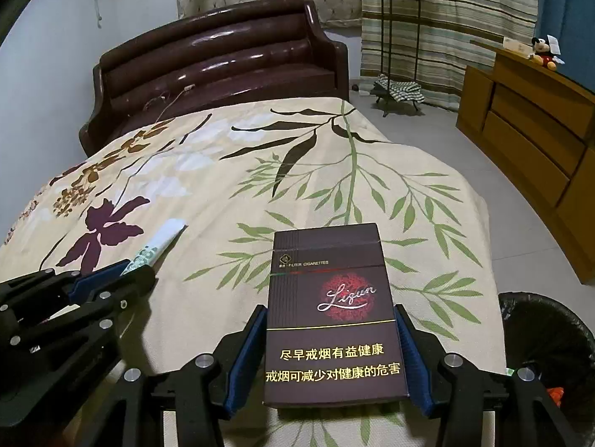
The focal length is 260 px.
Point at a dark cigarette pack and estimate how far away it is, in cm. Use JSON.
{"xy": [333, 343], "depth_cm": 9.5}
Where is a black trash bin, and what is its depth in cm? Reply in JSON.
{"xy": [529, 342], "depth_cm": 25.0}
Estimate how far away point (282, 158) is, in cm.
22.1
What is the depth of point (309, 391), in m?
0.08
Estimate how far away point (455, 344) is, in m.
0.11
